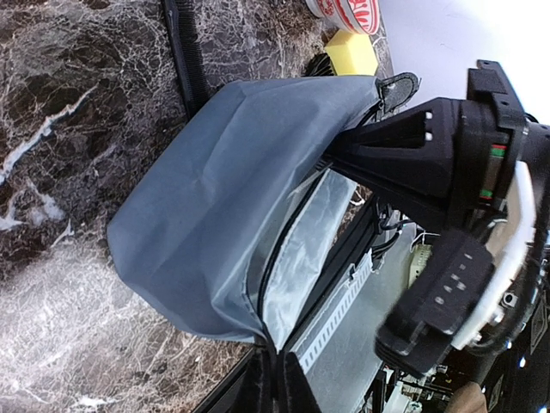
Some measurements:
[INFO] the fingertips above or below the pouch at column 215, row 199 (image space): below
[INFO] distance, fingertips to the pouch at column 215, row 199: 2.5 inches
